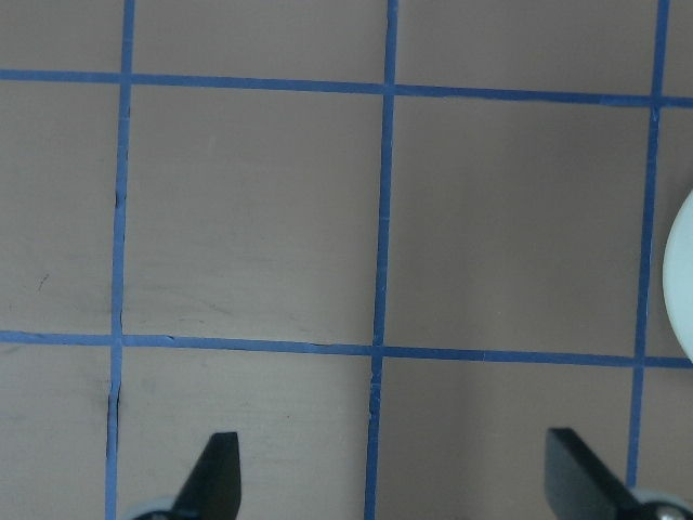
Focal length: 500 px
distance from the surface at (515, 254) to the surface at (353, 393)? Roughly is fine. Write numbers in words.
one hundred ninety-seven millimetres

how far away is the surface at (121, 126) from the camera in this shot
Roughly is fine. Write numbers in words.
four hundred fifty-eight millimetres

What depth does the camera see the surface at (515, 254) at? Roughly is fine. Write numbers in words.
four hundred fifty-eight millimetres

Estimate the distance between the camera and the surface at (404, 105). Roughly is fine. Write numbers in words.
four hundred fifty-six millimetres

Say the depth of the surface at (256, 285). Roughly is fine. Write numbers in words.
four hundred sixty millimetres

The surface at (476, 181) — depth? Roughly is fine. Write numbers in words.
four hundred fifty-seven millimetres

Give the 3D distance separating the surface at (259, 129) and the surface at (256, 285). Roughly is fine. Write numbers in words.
one hundred forty-three millimetres

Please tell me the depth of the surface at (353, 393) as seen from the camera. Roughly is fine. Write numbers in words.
four hundred sixty-two millimetres

